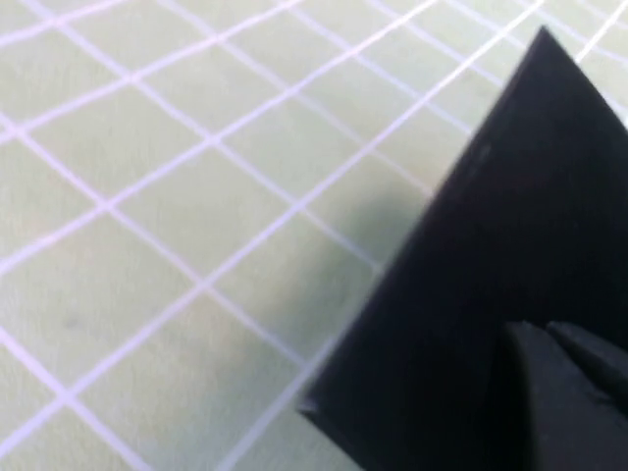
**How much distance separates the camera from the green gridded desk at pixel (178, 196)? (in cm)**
I'd estimate 19.2 cm.

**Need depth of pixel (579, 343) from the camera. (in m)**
The camera is 0.100 m from pixel (579, 343).

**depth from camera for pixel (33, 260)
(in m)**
Approximately 0.165 m.

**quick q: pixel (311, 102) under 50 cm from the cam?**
yep

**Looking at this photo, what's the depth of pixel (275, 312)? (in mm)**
Estimated at 175 mm.

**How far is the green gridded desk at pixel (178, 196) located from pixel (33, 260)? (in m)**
They're about 0.047 m apart.

